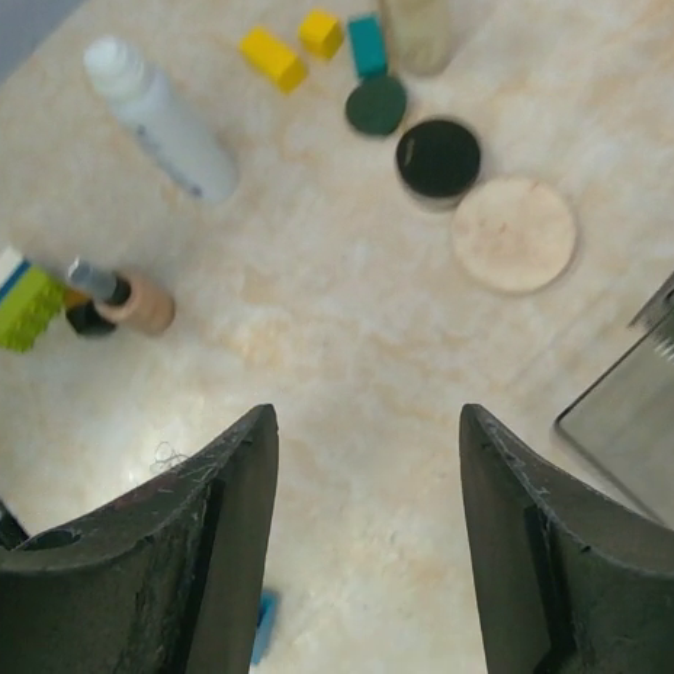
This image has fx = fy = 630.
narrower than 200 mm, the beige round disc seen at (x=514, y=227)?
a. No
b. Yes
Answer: b
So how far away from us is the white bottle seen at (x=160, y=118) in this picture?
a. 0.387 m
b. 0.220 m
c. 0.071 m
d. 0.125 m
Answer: a
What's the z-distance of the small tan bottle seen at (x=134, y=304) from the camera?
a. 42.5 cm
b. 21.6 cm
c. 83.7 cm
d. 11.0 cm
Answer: a
